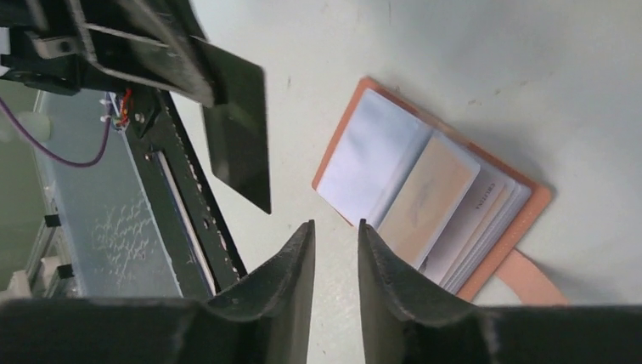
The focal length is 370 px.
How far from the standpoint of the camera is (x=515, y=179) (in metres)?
0.22

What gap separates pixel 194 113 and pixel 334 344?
0.31m

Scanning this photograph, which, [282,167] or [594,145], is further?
[282,167]

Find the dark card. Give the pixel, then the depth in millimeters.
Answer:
[239,129], 187 millimeters

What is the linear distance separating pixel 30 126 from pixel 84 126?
0.20 meters

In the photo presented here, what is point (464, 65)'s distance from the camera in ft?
0.78

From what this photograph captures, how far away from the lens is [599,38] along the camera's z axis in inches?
7.42

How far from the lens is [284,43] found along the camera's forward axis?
1.133 ft

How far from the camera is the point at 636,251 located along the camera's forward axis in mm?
180

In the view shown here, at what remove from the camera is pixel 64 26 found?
0.20 meters

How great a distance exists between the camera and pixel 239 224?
0.40 meters

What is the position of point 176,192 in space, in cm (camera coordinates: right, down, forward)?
(-18.8, 1.4, 48.5)

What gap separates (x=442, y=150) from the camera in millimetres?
231

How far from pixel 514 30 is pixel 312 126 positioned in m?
0.17

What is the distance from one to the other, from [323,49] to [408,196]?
0.15m

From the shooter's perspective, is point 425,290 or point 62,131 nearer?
point 425,290

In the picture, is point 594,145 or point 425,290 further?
point 594,145

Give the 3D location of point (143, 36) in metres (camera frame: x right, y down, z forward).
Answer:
(-0.092, -0.075, 0.194)
